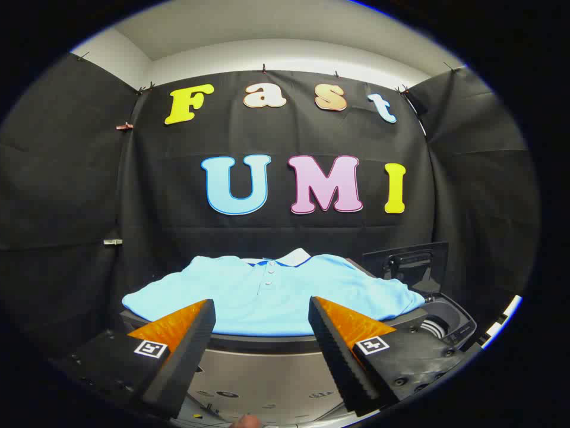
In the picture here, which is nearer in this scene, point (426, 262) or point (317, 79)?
point (426, 262)

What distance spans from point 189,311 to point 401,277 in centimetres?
57.0

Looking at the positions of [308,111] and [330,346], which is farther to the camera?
[308,111]

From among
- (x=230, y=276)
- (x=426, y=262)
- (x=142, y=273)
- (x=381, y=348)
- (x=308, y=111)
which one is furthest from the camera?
(x=308, y=111)

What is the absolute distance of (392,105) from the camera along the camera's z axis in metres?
0.94

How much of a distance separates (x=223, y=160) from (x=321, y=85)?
788 millimetres

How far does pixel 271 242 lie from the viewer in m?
0.89

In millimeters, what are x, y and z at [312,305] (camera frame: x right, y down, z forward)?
(23, 79, 133)

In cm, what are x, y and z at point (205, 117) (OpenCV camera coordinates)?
(-38.6, -57.7, 82.4)

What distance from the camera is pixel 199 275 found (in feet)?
1.03

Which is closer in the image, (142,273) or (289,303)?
(289,303)

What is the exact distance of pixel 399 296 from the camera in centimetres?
21.8

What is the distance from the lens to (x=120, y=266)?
2.264 ft

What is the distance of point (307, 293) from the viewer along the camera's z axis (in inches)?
10.42

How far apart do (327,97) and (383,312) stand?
115.6 centimetres

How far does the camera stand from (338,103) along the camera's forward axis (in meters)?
0.91

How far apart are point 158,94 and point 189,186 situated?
0.75 metres

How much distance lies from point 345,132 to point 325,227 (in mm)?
579

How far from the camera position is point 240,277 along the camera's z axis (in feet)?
1.06

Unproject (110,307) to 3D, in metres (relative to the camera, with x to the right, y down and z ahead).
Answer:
(-0.854, 0.533, 0.557)

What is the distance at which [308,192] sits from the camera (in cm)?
90.7

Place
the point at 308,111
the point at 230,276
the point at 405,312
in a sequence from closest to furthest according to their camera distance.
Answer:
the point at 405,312
the point at 230,276
the point at 308,111

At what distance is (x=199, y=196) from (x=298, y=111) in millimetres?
709
